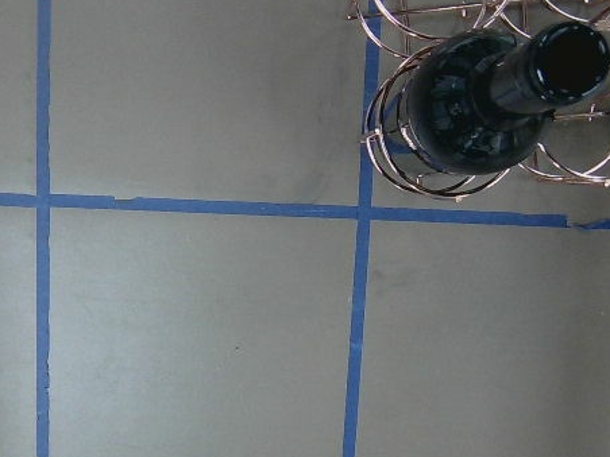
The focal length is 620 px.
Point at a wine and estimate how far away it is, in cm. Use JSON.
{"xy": [482, 99], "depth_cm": 27.5}
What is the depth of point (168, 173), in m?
0.47
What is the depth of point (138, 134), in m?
0.47
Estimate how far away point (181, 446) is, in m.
0.50
